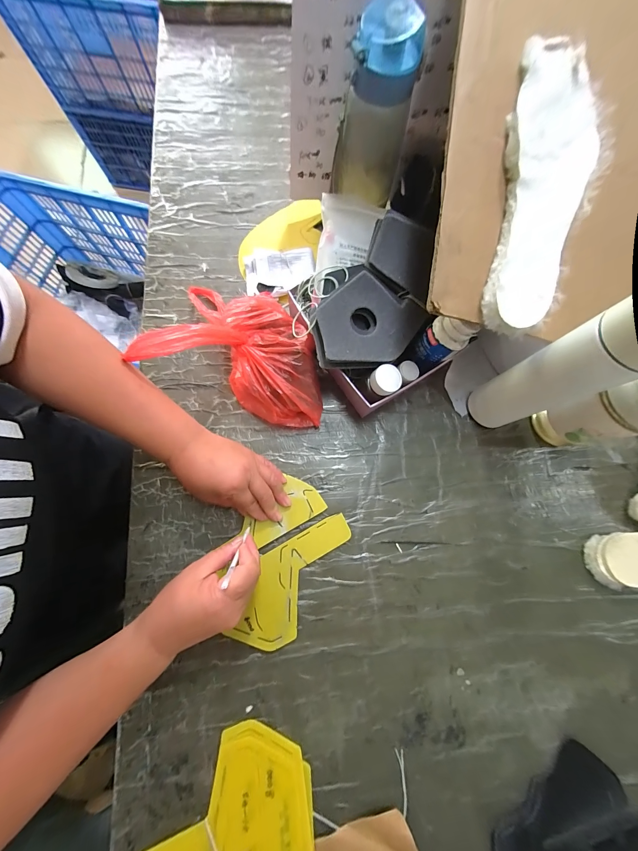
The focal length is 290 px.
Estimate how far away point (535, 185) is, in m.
0.272
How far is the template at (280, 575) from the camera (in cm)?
36.7
